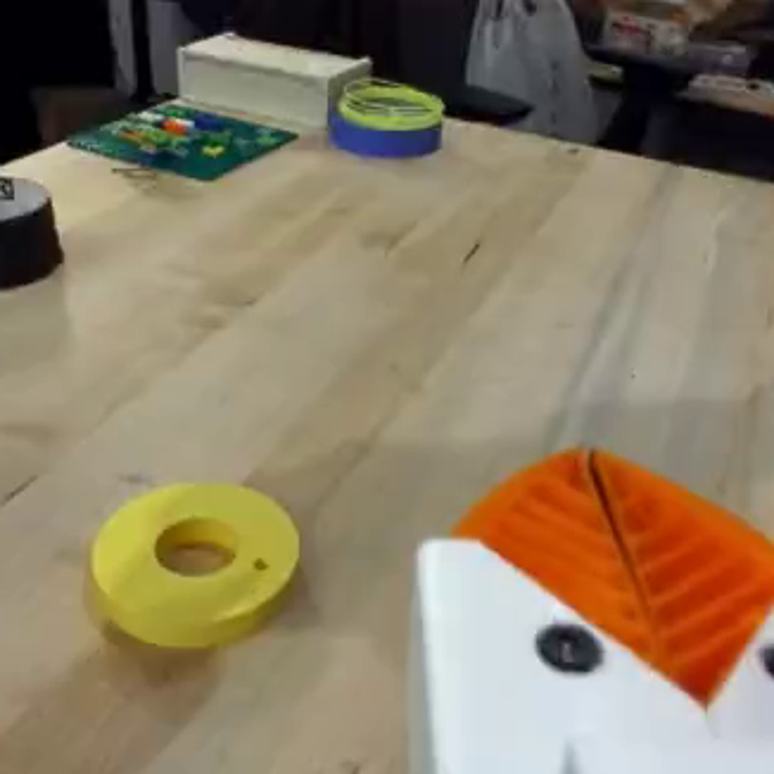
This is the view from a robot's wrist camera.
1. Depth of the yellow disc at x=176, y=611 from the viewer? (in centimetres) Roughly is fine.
35
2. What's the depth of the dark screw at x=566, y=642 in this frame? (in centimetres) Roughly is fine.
12
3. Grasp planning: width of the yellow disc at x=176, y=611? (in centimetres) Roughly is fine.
8
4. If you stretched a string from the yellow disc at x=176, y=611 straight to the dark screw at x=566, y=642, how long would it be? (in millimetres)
255
